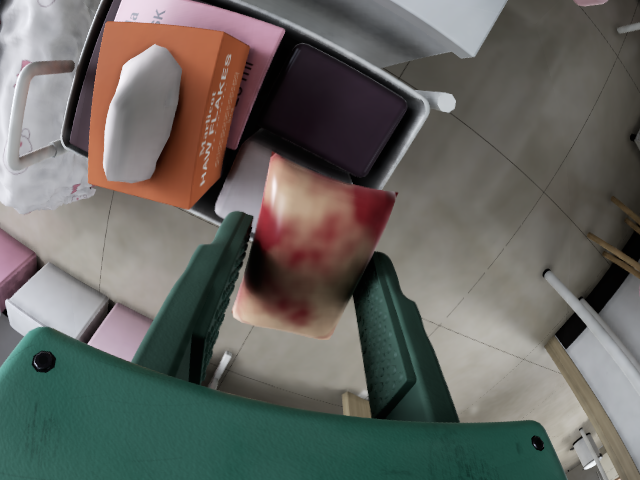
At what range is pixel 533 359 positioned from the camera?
1383 millimetres

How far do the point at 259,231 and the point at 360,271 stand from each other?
0.131 feet

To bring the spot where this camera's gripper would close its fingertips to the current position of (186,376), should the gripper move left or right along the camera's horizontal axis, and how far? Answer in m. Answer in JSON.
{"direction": "left", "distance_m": 0.027}

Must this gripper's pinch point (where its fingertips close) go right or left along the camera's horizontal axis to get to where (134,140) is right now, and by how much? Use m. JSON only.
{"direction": "left", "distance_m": 0.084}

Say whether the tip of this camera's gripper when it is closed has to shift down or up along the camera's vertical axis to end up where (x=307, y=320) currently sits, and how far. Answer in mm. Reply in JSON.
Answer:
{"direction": "down", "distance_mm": 31}

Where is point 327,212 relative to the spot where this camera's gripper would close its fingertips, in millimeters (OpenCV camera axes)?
(9, -11, -38)

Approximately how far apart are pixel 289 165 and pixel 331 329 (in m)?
0.073

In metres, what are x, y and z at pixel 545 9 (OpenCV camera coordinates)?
(0.731, -0.747, 0.654)

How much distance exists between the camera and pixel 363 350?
108 millimetres

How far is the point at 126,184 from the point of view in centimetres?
16.3

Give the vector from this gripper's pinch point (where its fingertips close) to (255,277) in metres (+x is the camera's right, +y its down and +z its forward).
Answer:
(-0.018, 0.013, -0.028)

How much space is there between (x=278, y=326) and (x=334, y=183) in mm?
64

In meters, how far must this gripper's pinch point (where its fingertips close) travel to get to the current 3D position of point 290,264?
0.035

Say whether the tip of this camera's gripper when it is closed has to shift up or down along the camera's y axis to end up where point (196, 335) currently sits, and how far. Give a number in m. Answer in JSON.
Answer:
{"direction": "down", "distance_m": 0.020}

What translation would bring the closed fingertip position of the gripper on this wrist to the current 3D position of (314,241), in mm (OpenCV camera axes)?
(4, -1, -37)

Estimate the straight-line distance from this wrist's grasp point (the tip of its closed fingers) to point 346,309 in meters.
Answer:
1.059

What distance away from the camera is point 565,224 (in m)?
1.012

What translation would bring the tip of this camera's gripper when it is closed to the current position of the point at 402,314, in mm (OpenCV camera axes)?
(33, 23, -47)

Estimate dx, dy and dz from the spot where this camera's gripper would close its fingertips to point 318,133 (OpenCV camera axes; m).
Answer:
(0.005, -0.082, 0.086)

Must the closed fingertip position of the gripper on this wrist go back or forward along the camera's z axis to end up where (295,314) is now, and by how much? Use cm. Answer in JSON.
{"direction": "back", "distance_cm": 2.2}
